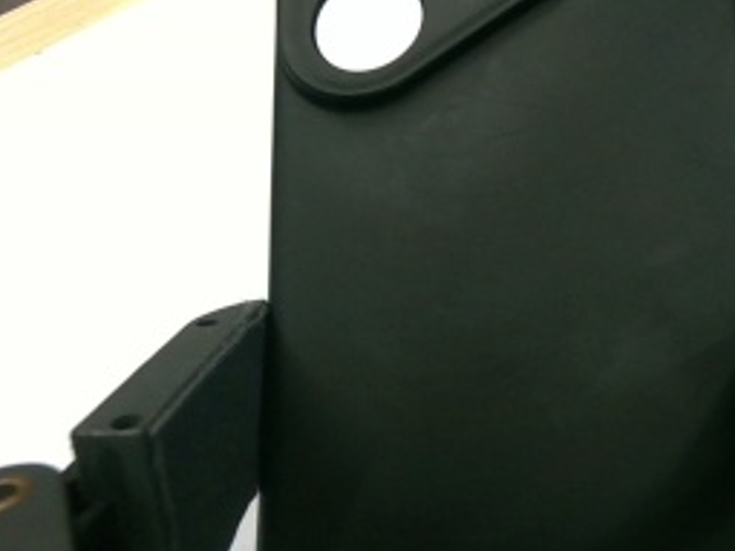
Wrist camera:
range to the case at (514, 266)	9 centimetres
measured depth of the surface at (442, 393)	9 centimetres
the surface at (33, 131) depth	30 centimetres
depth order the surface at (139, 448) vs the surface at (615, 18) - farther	The surface at (615, 18)
